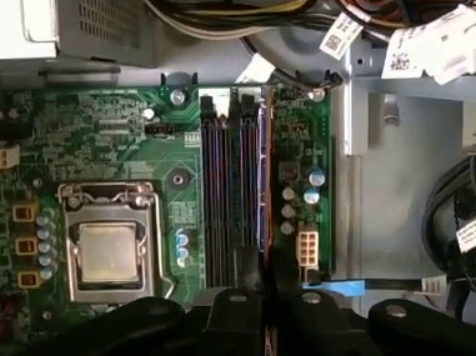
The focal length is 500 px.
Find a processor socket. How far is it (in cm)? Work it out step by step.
Position in the image: (114, 219)
Endpoints: (66, 247), (160, 236)
Size in pixels = √((160 - 66)² + (247 - 236)²) = 95 px
Actual size ≈ 5.0 cm
Distance from the camera = focal length × actual size / size in pixels = 500 × 5.0 / 95 = 26.3 cm
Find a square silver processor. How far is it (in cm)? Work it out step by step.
Position in the image: (108, 244)
Endpoints: (106, 223), (108, 283)
Size in pixels = √((108 - 106)² + (283 - 223)²) = 60 px
Actual size ≈ 3.3 cm
Distance from the camera = focal length × actual size / size in pixels = 500 × 3.3 / 60 = 27.5 cm
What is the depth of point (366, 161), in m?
0.278
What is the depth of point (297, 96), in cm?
25.8
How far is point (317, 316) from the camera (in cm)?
11.2
